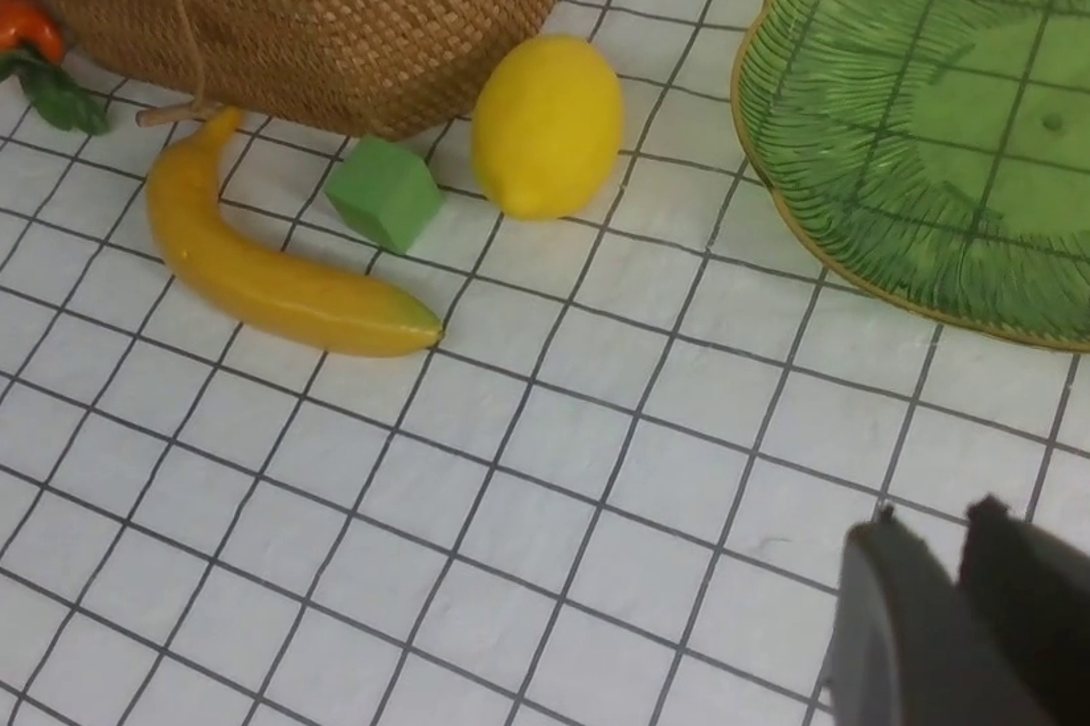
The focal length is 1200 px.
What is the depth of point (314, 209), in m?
0.591
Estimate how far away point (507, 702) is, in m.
0.450
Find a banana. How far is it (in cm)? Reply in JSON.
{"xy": [327, 308], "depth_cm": 52.5}
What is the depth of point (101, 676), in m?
0.501
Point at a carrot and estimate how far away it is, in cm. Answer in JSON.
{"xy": [15, 24], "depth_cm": 62.9}
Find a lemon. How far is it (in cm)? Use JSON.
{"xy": [550, 103], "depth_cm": 50.2}
